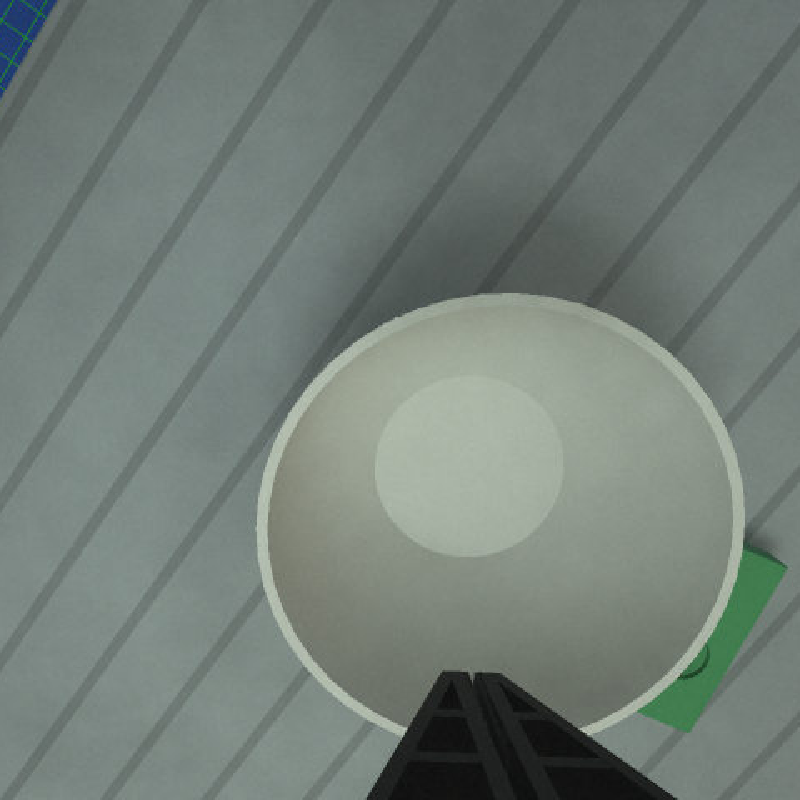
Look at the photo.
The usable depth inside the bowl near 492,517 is 8.9 centimetres.
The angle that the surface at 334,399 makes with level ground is 68°.
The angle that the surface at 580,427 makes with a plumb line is 38°.
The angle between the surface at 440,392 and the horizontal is 1°.
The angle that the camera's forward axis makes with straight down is 12°.
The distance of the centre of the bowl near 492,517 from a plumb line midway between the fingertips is 3.5 centimetres.
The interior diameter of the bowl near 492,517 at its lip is 16.9 centimetres.
